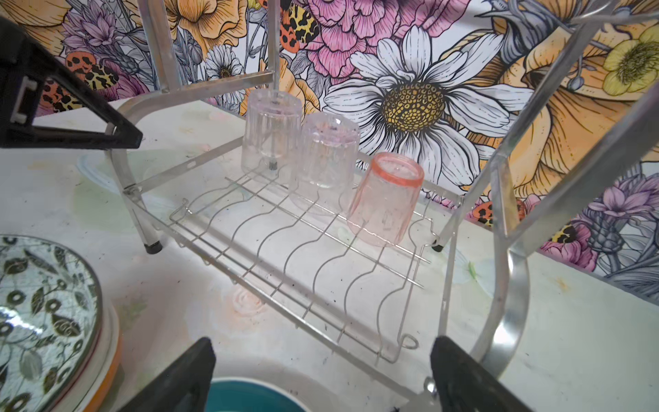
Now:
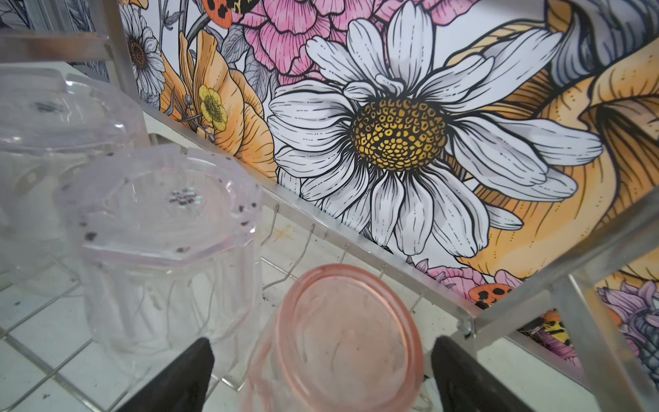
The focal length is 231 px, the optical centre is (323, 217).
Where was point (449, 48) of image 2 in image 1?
[440, 50]
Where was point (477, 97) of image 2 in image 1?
[460, 76]
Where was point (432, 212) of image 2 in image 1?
[440, 156]
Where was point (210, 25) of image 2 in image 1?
[283, 52]
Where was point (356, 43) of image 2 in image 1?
[383, 52]
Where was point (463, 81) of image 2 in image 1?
[451, 68]
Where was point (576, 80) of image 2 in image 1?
[516, 59]
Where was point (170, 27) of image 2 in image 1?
[253, 56]
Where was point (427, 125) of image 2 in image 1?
[431, 98]
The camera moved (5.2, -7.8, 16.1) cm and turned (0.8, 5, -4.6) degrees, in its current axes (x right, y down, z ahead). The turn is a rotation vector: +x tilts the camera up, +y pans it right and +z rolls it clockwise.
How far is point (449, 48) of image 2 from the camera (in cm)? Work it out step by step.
Match in image 1: (440, 50)
Lens distortion: small, but non-square pixels can throw off triangulation
Depth ≈ 20.6 cm
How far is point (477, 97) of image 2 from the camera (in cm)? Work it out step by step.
Match in image 1: (460, 76)
Lens distortion: small, but non-square pixels can throw off triangulation
Depth ≈ 21.3 cm
